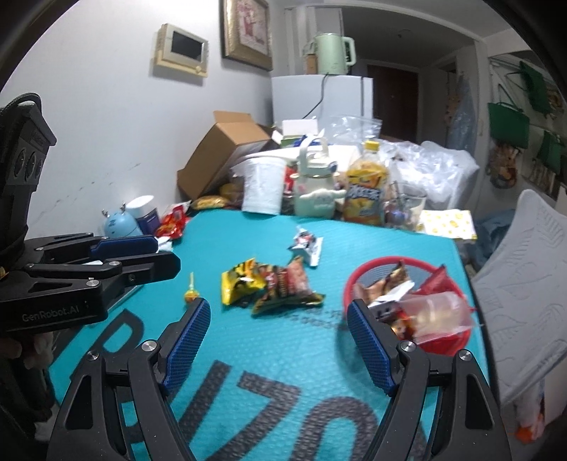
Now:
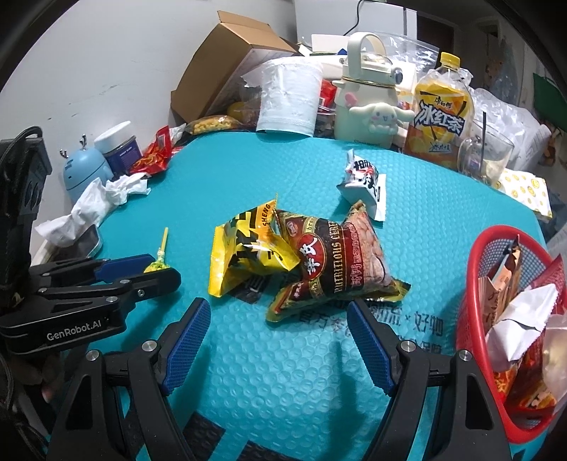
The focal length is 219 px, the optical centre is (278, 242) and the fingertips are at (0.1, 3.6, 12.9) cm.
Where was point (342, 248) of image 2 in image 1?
[283, 277]
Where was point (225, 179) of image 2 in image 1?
[223, 244]
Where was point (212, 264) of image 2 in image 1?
[222, 290]
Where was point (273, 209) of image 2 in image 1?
[254, 262]
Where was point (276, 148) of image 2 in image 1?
[254, 224]
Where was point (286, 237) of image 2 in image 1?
[259, 274]
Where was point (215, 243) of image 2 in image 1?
[222, 280]
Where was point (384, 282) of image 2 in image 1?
[308, 293]
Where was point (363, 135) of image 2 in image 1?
[311, 212]
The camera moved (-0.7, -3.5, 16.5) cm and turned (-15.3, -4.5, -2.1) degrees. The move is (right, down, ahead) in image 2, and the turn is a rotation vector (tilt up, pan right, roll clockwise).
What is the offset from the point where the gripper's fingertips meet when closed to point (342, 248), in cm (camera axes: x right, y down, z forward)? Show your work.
Match in image 1: (283, 277)
Lens distortion: small
Corrected for the turn = (283, 277) rotated by (15.3, 4.5, 2.1) degrees = (300, 219)
Disparity in x = 300 − 342 = -42 px
Pixels from centre = 300 − 278 = 22 px
Depth = (focal length × move right − pixels from centre × move ahead) / disparity = (219 × (-0.7) − 22 × 16.5) / (-42) = (-153.3 − 363) / (-42) = -516.3 / (-42) = 12.3 cm
Right of the camera = (x − centre x) × depth / focal length = (342 − 278) × 12.3 / 219 = 3.6 cm
Down from the camera = (y − centre y) × depth / focal length = (248 − 242) × 12.3 / 219 = 0.3 cm
Offset = (right, down, depth) − fingertips = (3.6, 0.3, 12.3) − (0.1, 3.6, 12.9) = (3.5, -3.3, -0.6) cm
Between the fingers? no
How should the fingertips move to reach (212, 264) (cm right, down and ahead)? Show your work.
Match in image 1: (222, 290)
Lens distortion: small
Corrected for the turn = (222, 290) rotated by (15.3, 4.5, 2.1) degrees = (240, 229)
Disparity in y = 229 − 264 = -35 px
Pixels from centre = 229 − 242 = -13 px
Depth = (focal length × move down − pixels from centre × move ahead) / disparity = (219 × (-3.5) − (-13) × 16.5) / (-35) = (-766.5 − (-214.5)) / (-35) = -552 / (-35) = 15.8 cm
Right of the camera ≈ -5.0 cm
Down from the camera ≈ 1.6 cm
Offset = (right, down, depth) − fingertips = (-5.0, 1.6, 15.8) − (0.1, 3.6, 12.9) = (-5.1, -2.0, 2.9) cm
Between the fingers? no
